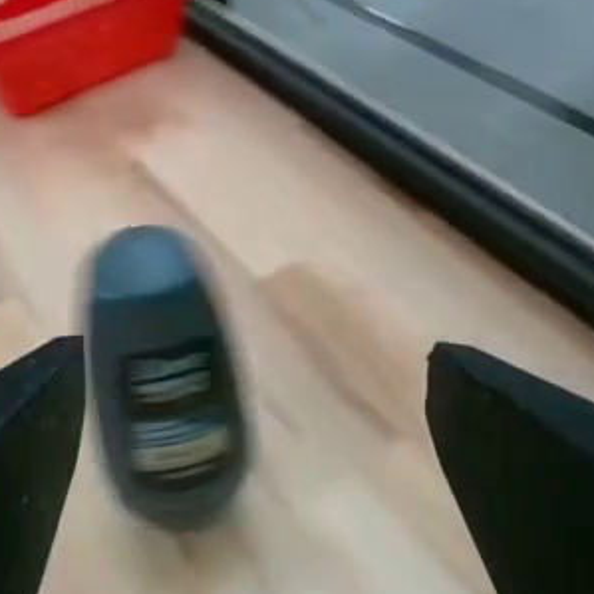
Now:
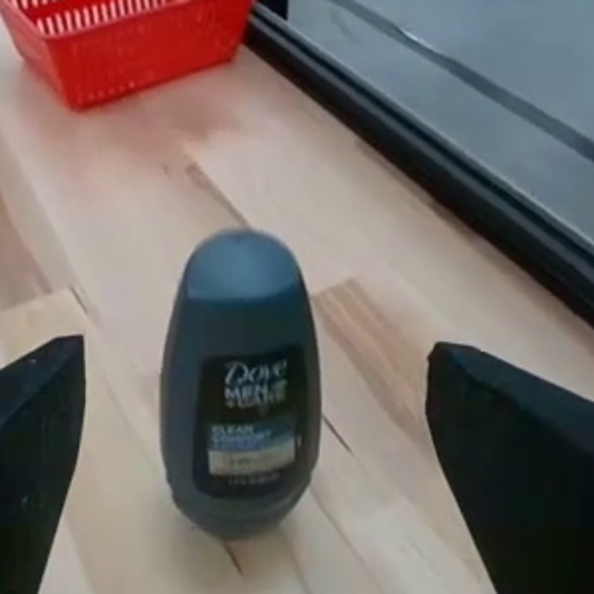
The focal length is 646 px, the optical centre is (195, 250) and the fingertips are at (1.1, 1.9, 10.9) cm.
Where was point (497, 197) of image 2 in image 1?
[440, 170]
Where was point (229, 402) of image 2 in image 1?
[147, 397]
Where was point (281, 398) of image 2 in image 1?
[203, 389]
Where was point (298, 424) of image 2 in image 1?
[224, 413]
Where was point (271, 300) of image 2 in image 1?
[175, 294]
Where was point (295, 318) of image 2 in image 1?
[200, 311]
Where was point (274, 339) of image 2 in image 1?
[183, 332]
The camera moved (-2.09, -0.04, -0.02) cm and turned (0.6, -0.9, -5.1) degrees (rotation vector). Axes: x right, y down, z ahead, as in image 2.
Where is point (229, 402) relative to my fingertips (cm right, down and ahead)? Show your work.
Match in image 1: (147, 397)
Lens distortion: small
Without the rotation = (147, 397) rotated by (-0.6, 0.9, 5.1) degrees = (144, 400)
Shift in x = 144 − 229 = -85 px
Pixels from centre = 144 − 195 = -51 px
Depth = (focal length × move right − pixels from centre × move ahead) / shift = (646 × (-2.09) − (-51) × (-0.02)) / (-85) = (-1350.14 − 1.02) / (-85) = -1351.16 / (-85) = 15.9 cm
Right of the camera = (x − centre x) × depth / focal length = (229 − 195) × 15.9 / 646 = 0.8 cm
Down from the camera = (y − centre y) × depth / focal length = (402 − 250) × 15.9 / 646 = 3.7 cm
From the fingertips = (right, down, depth) − fingertips = (0.8, 3.7, 15.9) − (1.1, 1.9, 10.9) = (-0.3, 1.8, 5.0) cm
Between the fingers? no
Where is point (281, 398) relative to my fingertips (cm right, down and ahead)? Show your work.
Match in image 1: (203, 389)
Lens distortion: small
Without the rotation = (203, 389) rotated by (-0.6, 0.9, 5.1) degrees = (200, 397)
Shift in x = 200 − 281 = -81 px
Pixels from centre = 200 − 195 = 5 px
Depth = (focal length × move right − pixels from centre × move ahead) / shift = (646 × (-2.09) − 5 × (-0.02)) / (-81) = (-1350.14 − (-0.1)) / (-81) = -1350.04 / (-81) = 16.7 cm
Right of the camera = (x − centre x) × depth / focal length = (281 − 195) × 16.7 / 646 = 2.2 cm
Down from the camera = (y − centre y) × depth / focal length = (398 − 250) × 16.7 / 646 = 3.8 cm
From the fingertips = (right, down, depth) − fingertips = (2.2, 3.8, 16.7) − (1.1, 1.9, 10.9) = (1.1, 1.9, 5.8) cm
Between the fingers? no
